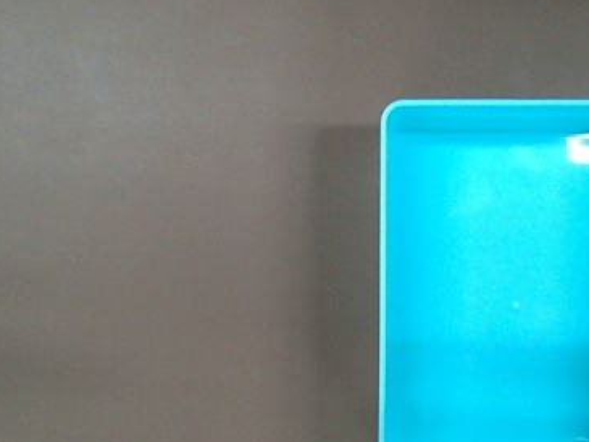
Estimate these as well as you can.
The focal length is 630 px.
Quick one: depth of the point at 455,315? 527 millimetres
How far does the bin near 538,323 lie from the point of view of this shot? 522 millimetres
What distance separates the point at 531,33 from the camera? 514 millimetres
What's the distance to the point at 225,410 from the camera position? 550 millimetres
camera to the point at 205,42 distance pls 537 millimetres
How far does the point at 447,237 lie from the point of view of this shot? 526 millimetres
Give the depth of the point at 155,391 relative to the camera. 554 millimetres
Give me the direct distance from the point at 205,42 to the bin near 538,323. 370 millimetres
